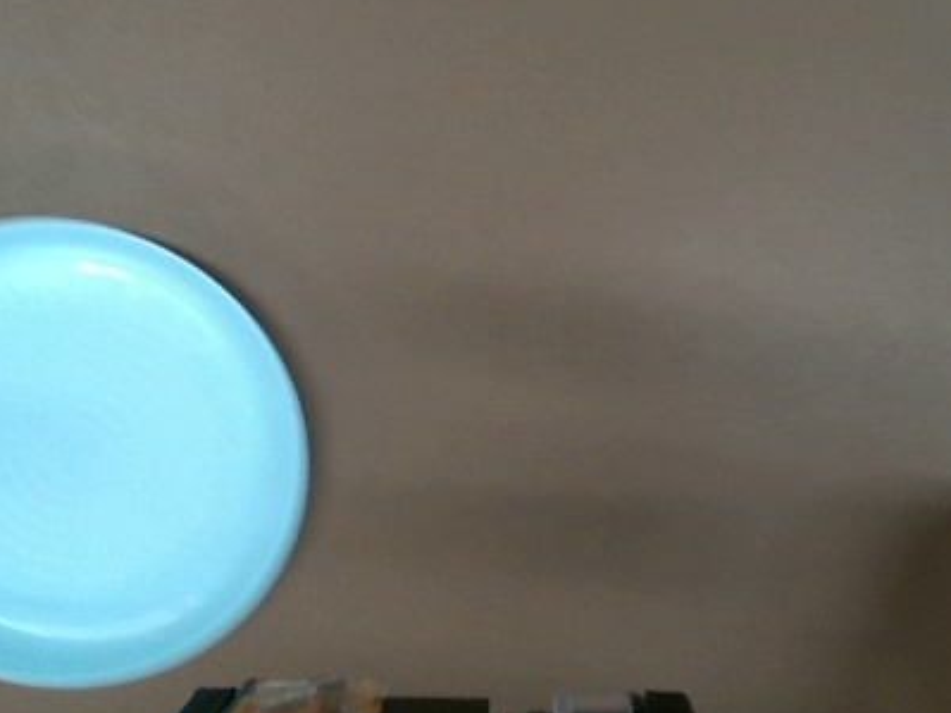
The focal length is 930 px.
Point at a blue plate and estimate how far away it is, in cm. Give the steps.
Location: (51, 449)
Endpoints: (51, 220), (51, 685)
Apparent size = 685 - 220 = 465 px
True size ≈ 18.6 cm
Depth = focal length × true size / apparent size = 930 × 18.6 / 465 = 37.2 cm
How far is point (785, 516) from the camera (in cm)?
43.5
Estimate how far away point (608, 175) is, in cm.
39.2
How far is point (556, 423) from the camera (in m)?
0.41
